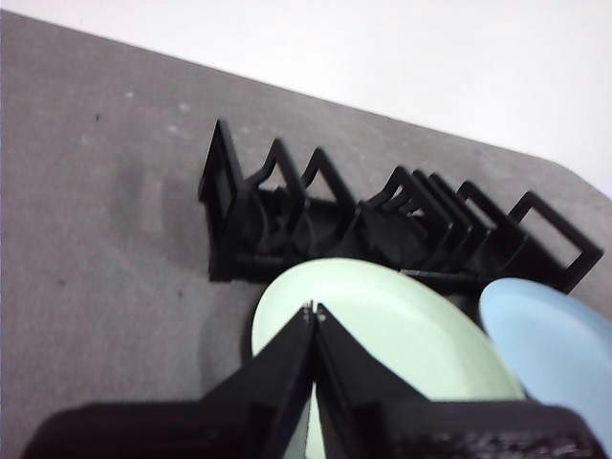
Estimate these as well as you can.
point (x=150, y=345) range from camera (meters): 0.263
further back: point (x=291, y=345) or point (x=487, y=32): point (x=487, y=32)
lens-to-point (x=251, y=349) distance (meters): 0.287
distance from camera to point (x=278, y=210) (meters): 0.403
